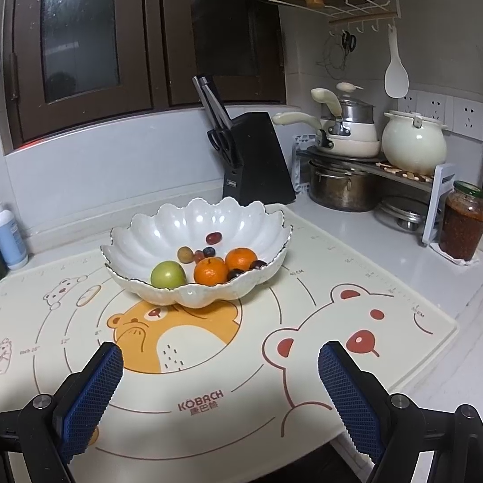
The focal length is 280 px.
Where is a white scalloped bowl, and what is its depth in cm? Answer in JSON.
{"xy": [150, 241], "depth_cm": 48.4}
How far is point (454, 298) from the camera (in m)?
0.317
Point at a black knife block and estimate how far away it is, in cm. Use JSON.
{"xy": [259, 175], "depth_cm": 59.2}
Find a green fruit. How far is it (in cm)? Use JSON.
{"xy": [167, 275], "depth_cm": 34.7}
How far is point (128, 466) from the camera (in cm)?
18.2
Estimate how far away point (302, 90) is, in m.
0.643
